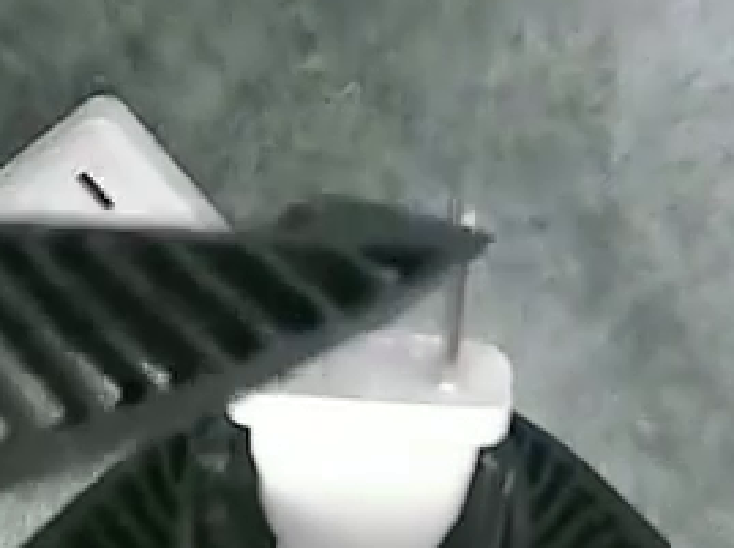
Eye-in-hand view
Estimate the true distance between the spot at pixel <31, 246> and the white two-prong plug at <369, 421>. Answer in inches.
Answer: 1.4
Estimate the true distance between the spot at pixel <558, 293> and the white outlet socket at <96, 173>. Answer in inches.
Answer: 3.4
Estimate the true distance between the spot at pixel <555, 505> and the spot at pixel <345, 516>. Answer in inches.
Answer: 0.9
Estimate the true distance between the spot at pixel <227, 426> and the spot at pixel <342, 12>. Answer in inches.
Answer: 4.2
